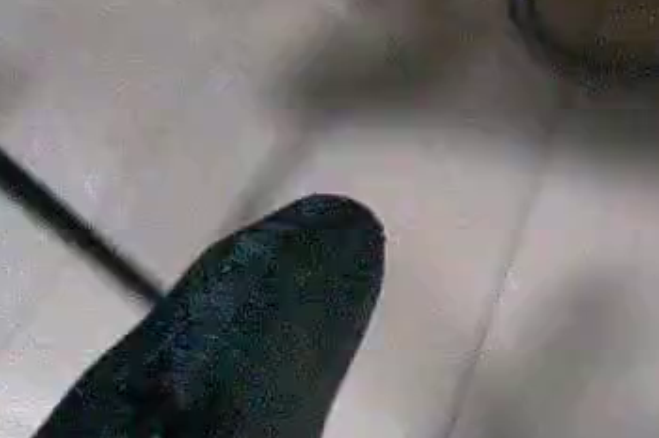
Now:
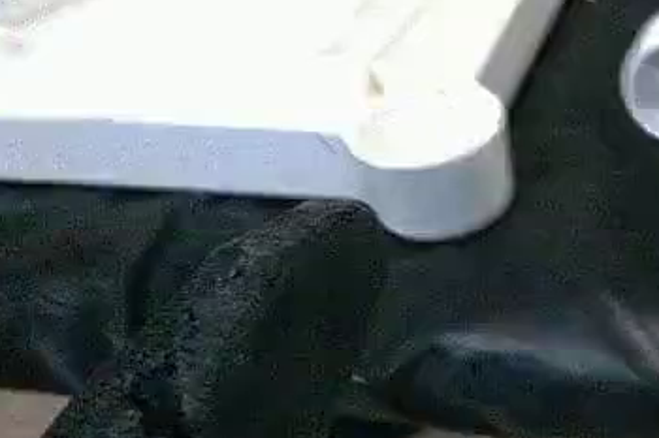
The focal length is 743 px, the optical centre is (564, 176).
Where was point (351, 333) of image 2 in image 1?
on the gripper
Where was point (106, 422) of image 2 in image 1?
on the gripper
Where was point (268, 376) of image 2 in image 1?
on the gripper
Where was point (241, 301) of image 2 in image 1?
on the gripper
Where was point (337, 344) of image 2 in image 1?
on the gripper
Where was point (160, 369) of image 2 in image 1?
on the gripper
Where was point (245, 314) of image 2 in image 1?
on the gripper
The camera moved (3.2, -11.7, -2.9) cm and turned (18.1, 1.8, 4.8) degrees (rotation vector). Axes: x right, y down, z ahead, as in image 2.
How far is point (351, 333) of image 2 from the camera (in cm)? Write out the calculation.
In image 1: it moves with the camera, so can't triangulate
Estimated depth ≈ 9.1 cm
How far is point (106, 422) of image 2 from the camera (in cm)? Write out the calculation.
In image 1: it moves with the camera, so can't triangulate
Estimated depth ≈ 6.1 cm
